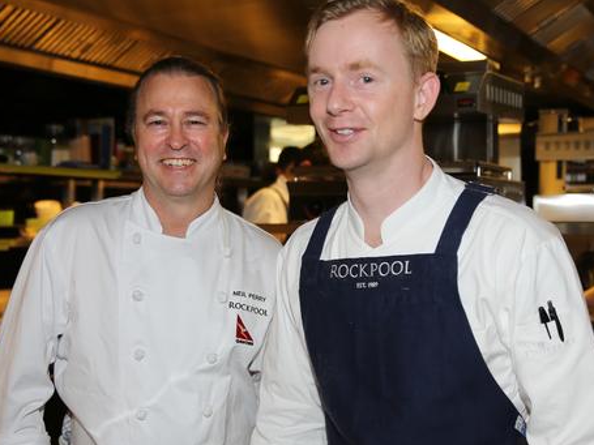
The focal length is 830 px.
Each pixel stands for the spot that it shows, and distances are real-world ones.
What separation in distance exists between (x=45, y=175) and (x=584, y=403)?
14.0ft

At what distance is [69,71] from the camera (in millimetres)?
4593

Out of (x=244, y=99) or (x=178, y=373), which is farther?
(x=244, y=99)

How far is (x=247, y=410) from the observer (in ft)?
6.57

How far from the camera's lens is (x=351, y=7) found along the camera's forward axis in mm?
1491

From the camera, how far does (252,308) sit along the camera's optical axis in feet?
6.56

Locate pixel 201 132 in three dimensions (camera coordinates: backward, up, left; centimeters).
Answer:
(-197, 21, 23)

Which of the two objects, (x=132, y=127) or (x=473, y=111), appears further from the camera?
(x=473, y=111)

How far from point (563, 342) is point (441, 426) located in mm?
264

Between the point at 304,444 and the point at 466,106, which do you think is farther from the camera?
the point at 466,106

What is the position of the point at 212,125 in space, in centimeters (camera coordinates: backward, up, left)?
(-200, 23, 21)

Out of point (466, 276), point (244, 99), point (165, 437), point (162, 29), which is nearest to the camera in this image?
point (466, 276)

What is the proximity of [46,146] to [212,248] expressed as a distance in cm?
342

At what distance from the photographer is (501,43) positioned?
364 centimetres

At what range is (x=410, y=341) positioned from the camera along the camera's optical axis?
4.86 ft

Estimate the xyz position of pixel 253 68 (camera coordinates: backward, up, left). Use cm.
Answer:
(-539, 101, 28)

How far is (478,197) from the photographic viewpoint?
5.06ft

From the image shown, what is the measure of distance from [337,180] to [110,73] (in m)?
2.25

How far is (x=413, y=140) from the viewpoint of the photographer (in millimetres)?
1546

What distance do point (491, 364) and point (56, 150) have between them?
4.24 meters

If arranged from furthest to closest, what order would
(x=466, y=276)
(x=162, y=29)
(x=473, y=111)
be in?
(x=162, y=29) > (x=473, y=111) > (x=466, y=276)

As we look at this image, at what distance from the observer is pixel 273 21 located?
4.01 meters

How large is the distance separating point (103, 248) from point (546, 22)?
2757 mm
